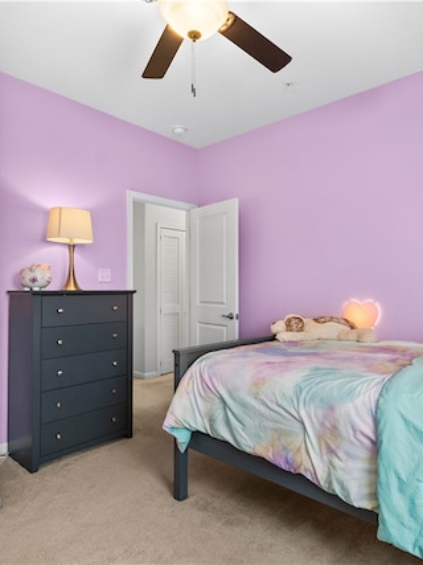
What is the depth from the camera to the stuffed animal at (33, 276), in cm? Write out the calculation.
Opposite edges: (18, 276), (51, 276)
Physical size parallel to the image plane ≈ 24.3 cm
Apparent size = 51 − 18 = 33 px
Focal length ≈ 400 px
Distance from the camera = focal length × physical size ÷ apparent size = 400 × 24.3 ÷ 33 = 294.5 cm
